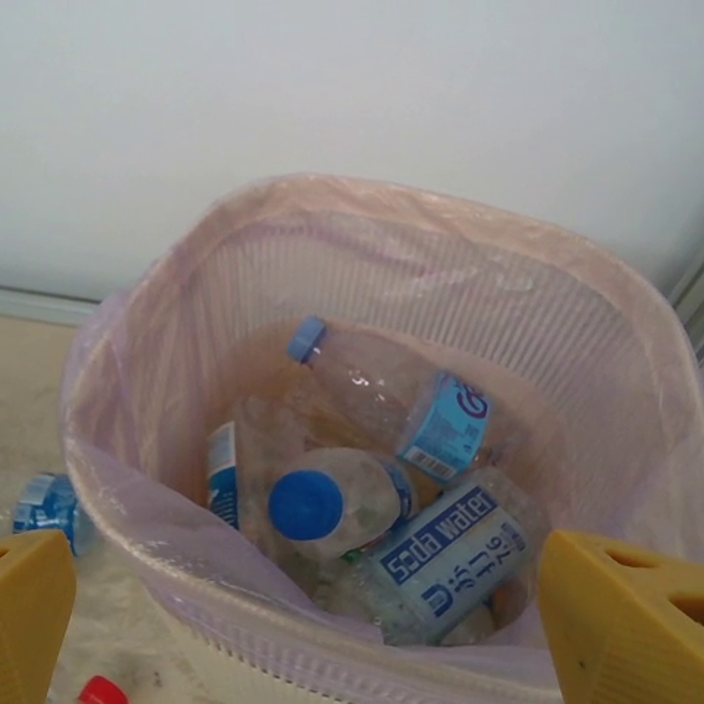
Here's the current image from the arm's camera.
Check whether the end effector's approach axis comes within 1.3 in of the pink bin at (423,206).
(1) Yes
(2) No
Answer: 2
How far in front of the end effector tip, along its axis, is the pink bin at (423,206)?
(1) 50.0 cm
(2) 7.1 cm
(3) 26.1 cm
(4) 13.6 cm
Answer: 3
